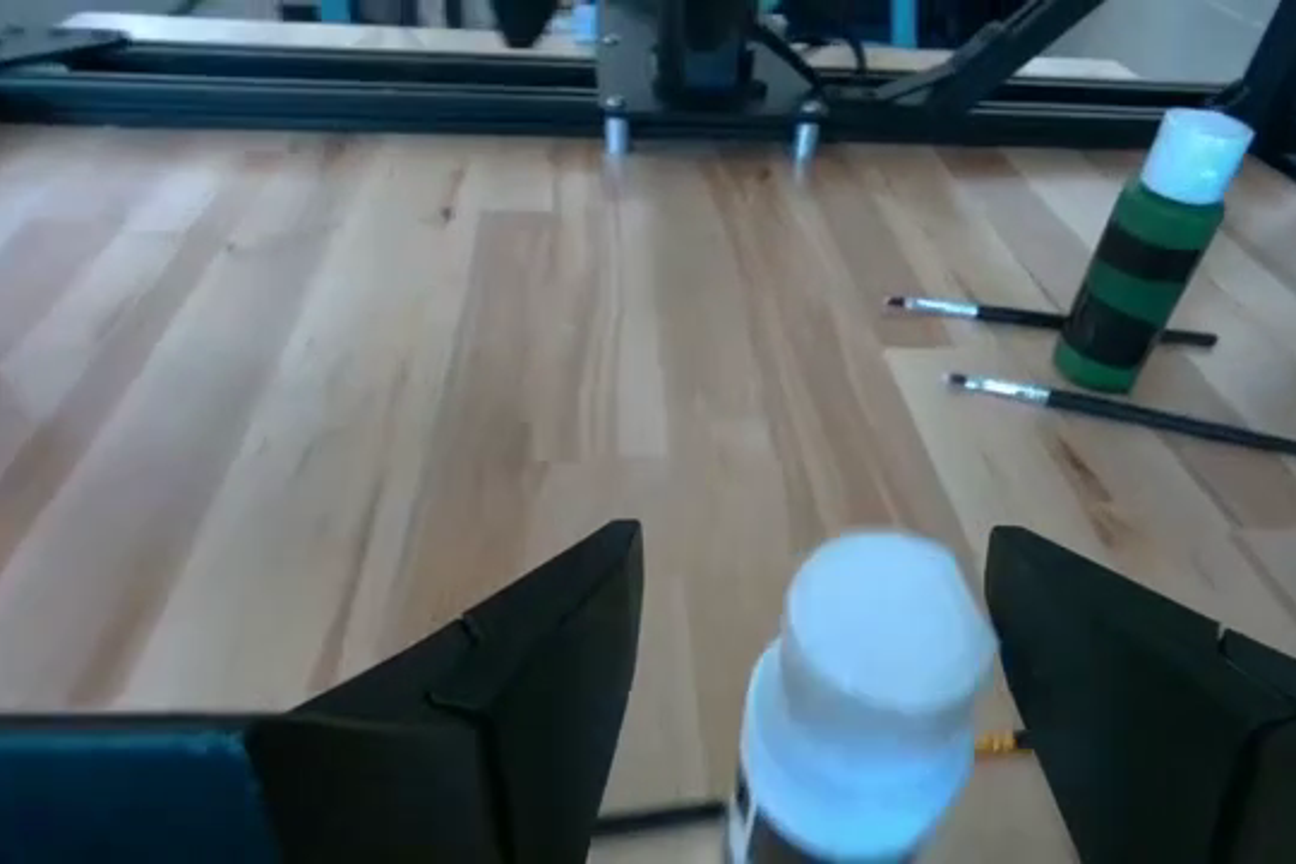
What's the depth of the green bottle @ (1167, 214) in this frame? (in inches) Return JSON.
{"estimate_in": 10.0}
Teleop here, how wide is the green bottle @ (1167, 214) so I can set the jaws? (in inches) Return JSON.
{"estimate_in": 1.2}
I want to know how far the small white-capped paint bottle @ (874, 668) is from the camera. (in inches) Return JSON.
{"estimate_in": 3.6}
distance from the small white-capped paint bottle @ (874, 668) to the green bottle @ (1167, 214)? (in inches) Return JSON.
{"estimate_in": 8.9}
how big is the green bottle @ (1167, 214) lengthwise
(in inches) Return JSON.
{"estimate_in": 4.0}
